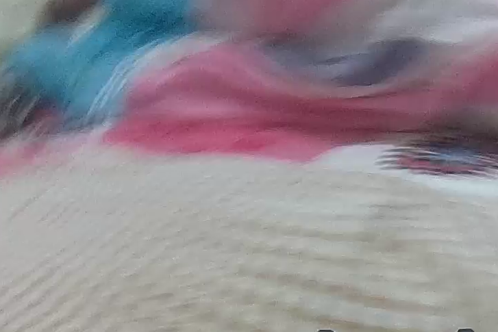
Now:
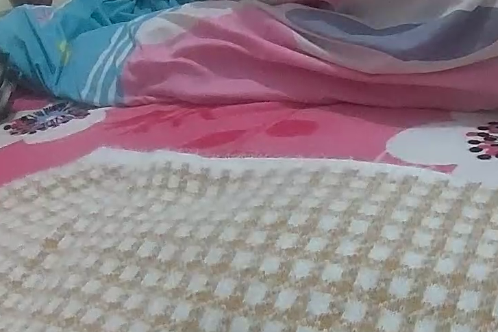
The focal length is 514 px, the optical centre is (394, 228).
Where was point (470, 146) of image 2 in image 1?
[387, 158]
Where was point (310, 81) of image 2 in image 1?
[270, 105]
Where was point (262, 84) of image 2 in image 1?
[234, 107]
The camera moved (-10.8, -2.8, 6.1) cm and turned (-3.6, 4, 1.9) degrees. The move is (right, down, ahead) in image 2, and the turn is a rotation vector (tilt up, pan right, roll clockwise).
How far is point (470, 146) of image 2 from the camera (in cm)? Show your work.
In image 1: (387, 158)
Lens distortion: small
With the camera's turn undone = (387, 158) rotated by (3.6, -4, -1.9) degrees = (348, 125)
Parallax in x = 348 − 470 = -122 px
Pixels from centre = 348 − 394 = -46 px
Depth = (focal length × move right − pixels from centre × move ahead) / parallax = (514 × (-10.8) − (-46) × 6.1) / (-122) = (-5551.2 − (-280.6)) / (-122) = -5270.6 / (-122) = 43.2 cm
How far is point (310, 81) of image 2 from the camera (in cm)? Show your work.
In image 1: (270, 105)
Lens distortion: too large to triangulate
Depth by eye ≈ 51.0 cm
